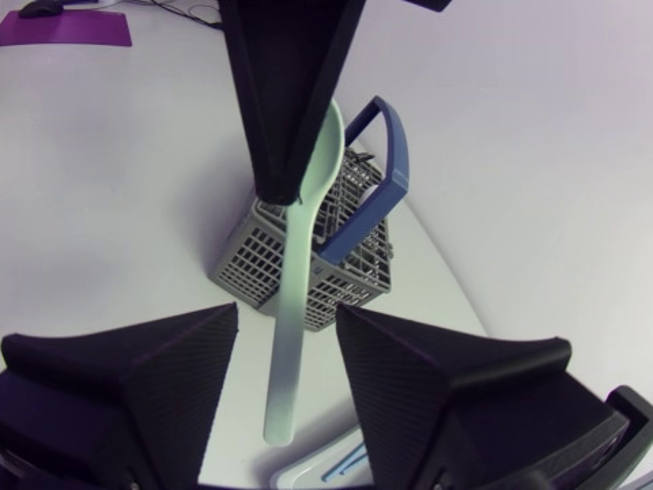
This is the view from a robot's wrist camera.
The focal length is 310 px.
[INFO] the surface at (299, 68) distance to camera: 80 millimeters
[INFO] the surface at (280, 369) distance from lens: 116 millimeters
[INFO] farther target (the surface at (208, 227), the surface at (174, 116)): the surface at (174, 116)
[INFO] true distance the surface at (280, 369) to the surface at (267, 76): 105 millimeters
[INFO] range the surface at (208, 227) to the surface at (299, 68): 302 millimeters
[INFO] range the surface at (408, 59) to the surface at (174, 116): 586 millimeters
